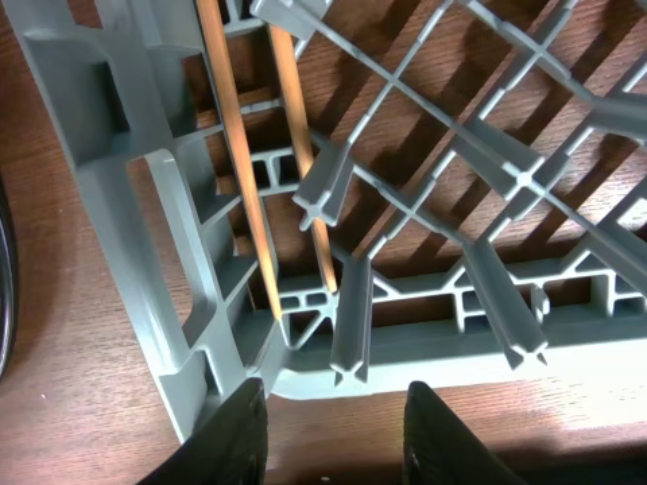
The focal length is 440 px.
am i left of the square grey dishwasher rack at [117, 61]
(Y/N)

N

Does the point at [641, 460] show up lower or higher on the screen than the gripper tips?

In the picture, the point at [641, 460] appears lower than the gripper tips.

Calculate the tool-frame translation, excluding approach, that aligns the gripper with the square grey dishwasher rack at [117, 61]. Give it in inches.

It's 2.3 in left and 2.6 in up.

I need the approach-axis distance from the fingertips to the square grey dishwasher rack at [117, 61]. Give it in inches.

2.3 in from the fingertips.

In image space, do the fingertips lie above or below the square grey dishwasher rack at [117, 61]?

In the photo, the fingertips are below the square grey dishwasher rack at [117, 61].

